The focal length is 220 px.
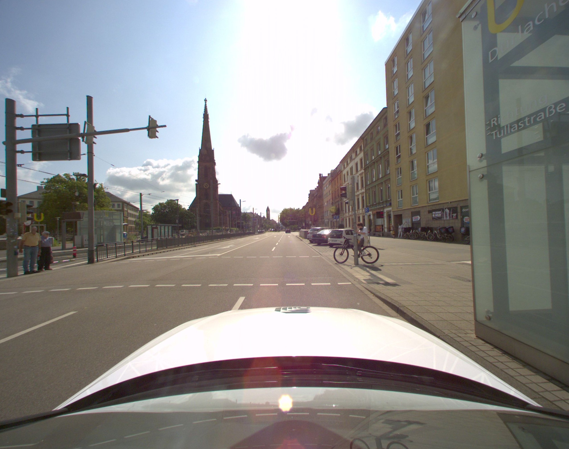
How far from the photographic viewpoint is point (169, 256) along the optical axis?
46.7 ft

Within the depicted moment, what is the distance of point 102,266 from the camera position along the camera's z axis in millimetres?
10937

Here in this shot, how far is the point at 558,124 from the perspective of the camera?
1.83m

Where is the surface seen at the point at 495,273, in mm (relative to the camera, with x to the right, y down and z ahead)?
(2406, 546, 2407)

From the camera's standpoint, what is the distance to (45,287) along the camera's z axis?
21.0ft

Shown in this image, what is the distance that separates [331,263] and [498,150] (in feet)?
23.9

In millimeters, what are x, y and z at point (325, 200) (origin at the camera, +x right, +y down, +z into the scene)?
(14181, -8334, 74772)

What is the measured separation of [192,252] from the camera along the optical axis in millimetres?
16556

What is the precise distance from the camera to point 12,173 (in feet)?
29.2

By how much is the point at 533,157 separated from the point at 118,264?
14217mm

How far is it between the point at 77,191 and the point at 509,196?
9240cm

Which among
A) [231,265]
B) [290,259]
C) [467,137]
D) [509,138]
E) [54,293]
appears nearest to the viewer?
[509,138]

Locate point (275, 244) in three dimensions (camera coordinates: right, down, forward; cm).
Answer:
(-87, 197, 2147)

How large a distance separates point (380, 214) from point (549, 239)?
30.0 m

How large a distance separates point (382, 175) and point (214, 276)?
2982 centimetres

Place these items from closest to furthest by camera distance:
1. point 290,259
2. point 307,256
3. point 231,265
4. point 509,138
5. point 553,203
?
point 553,203, point 509,138, point 231,265, point 290,259, point 307,256

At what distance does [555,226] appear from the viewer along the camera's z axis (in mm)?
1866

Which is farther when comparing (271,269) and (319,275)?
(271,269)

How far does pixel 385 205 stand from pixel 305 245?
1604cm

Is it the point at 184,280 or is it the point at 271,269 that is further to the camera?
the point at 271,269

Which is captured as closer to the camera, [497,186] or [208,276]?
[497,186]

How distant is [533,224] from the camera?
2034 millimetres

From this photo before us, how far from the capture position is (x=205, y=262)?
10.1 m
